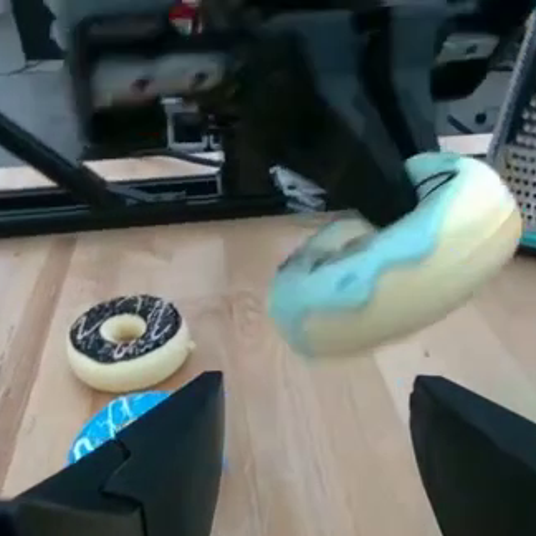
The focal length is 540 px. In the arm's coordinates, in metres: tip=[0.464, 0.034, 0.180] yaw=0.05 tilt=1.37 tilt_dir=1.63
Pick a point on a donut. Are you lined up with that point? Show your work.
Donut: pixel (396, 257)
Where the gripper would land if it went straight down: below the image
Offset right in the image ≈ 0.027 m
Offset up in the image ≈ 0.054 m
Image right, in the arm's axes = (cos(yaw), sin(yaw)) = (cos(0.05), sin(0.05)) = (0.999, 0.050)
Image up, in the arm's axes = (-sin(yaw), cos(yaw)) = (-0.050, 0.999)
Move = offset right × image right + offset up × image up = 0.027 × (0.999, 0.050) + 0.054 × (-0.050, 0.999) = (0.024, 0.055) m
Goal = tip + move = (0.464, 0.034) + (0.024, 0.055) = (0.488, 0.089) m
Length of the move = √(0.024² + 0.055²) = 0.060 m
Lined up (within 0.02 m)? 0.060 ≥ 0.02, so no
